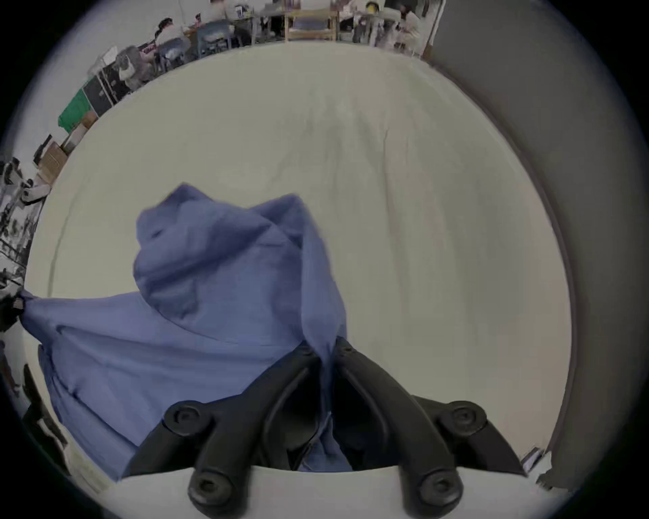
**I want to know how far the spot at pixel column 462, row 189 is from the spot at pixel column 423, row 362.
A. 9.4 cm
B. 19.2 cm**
B

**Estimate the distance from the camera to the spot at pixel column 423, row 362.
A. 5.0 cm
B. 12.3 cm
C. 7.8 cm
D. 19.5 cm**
B

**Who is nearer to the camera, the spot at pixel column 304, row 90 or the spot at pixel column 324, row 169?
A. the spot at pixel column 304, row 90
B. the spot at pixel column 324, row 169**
B

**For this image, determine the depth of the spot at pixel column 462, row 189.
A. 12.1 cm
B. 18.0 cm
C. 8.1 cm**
B

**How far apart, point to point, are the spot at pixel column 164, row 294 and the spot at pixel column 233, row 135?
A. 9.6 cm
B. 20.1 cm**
B

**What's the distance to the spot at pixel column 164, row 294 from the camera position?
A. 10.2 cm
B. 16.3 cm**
B

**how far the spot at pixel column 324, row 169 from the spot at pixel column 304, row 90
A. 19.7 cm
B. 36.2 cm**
A

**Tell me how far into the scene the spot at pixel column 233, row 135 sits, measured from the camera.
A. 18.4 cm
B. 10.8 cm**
A

